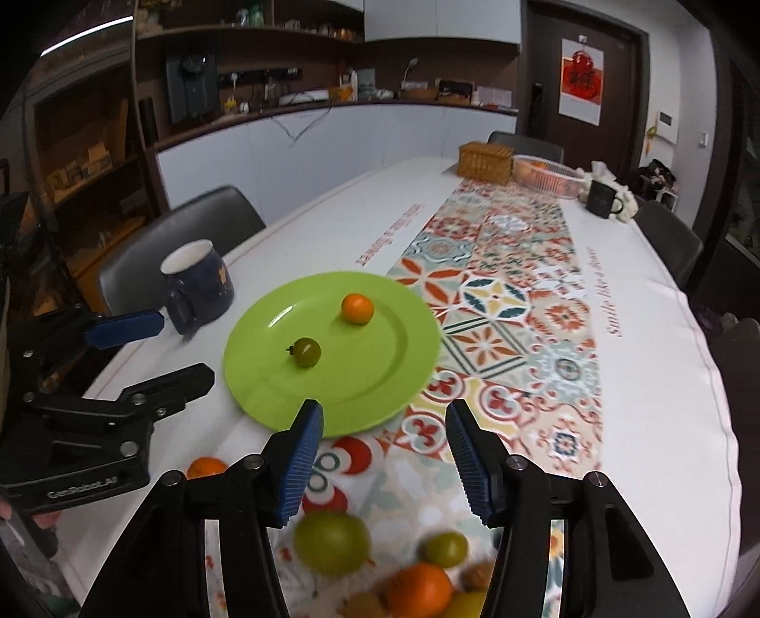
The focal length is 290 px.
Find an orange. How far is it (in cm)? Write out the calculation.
Pixel: (357, 310)
Edge pixels: (341, 305), (373, 313)
Size in the image = √((373 − 341)² + (313 − 305)²) = 33 px
Real size ≈ 3.4 cm
Depth = focal length × real size ÷ size in the image = 290 × 3.4 ÷ 33 = 29.9 cm
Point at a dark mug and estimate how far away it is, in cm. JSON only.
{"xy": [199, 284], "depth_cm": 29.7}
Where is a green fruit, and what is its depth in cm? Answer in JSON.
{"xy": [333, 544], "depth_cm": 13.1}
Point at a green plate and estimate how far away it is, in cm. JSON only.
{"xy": [373, 368], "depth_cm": 27.4}
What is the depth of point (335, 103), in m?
1.18
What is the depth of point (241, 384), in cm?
24.6
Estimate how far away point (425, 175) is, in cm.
79.4
